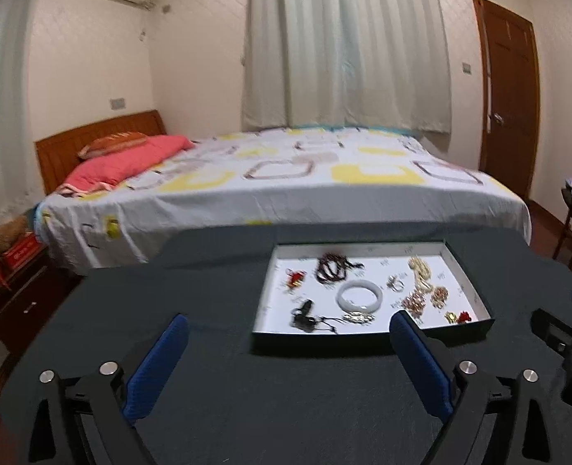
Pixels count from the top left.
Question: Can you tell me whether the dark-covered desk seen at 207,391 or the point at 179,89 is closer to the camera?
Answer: the dark-covered desk seen at 207,391

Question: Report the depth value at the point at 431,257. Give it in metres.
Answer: 0.425 metres

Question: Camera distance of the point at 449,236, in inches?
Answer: 20.0 inches

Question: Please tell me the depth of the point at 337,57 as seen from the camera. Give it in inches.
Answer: 59.3 inches

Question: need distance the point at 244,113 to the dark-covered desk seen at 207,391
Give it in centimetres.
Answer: 199.6 centimetres

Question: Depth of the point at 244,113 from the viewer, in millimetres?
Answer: 1868 millimetres

